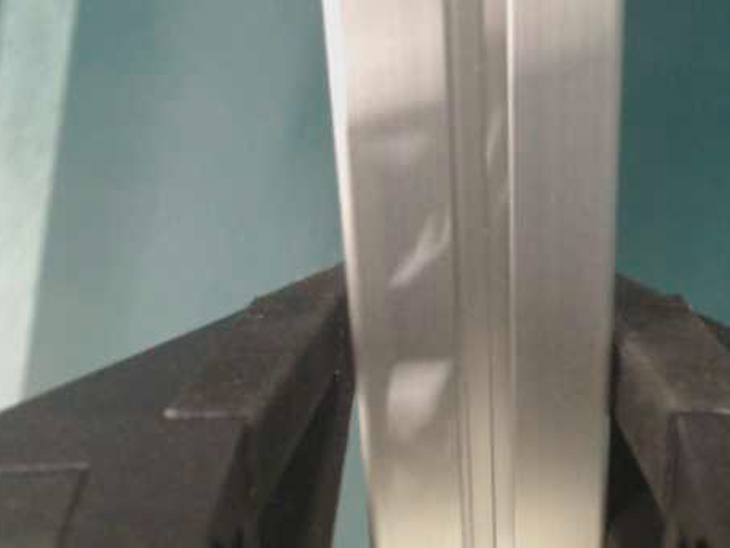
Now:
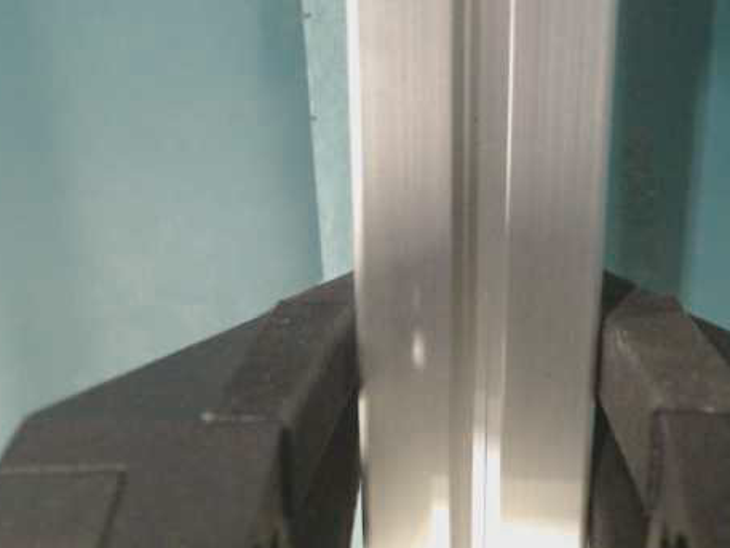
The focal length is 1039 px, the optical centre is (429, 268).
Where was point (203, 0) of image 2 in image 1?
out of view
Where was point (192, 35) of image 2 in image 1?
out of view
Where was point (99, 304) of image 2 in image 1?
out of view
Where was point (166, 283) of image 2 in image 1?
out of view
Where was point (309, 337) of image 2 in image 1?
on the gripper
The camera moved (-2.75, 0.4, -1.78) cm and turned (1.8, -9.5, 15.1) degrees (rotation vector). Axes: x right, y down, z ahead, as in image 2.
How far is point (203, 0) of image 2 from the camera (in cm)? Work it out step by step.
In image 1: out of view, so can't triangulate
Estimated depth ≈ 19.3 cm
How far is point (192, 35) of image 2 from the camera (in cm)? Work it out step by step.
In image 1: out of view, so can't triangulate
Estimated depth ≈ 19.5 cm
